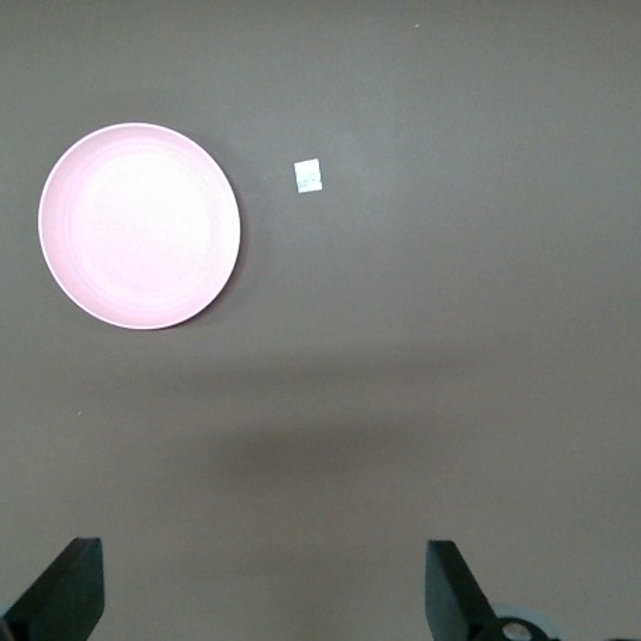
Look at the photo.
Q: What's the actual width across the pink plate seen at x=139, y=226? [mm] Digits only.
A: 197
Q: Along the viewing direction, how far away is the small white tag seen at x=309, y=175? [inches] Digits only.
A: 21.5
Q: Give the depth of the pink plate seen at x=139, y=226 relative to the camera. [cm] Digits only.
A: 55.2
